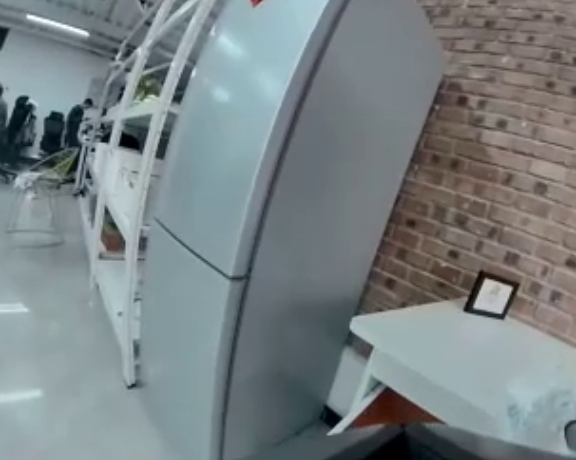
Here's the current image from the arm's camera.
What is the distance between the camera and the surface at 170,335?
0.803 m.
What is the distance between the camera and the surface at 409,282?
0.905 m.
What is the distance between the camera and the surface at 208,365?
0.651 m.
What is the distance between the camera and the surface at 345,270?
0.855 m.
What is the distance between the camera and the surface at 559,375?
0.116 m.
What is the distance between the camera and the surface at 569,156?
0.561 m.
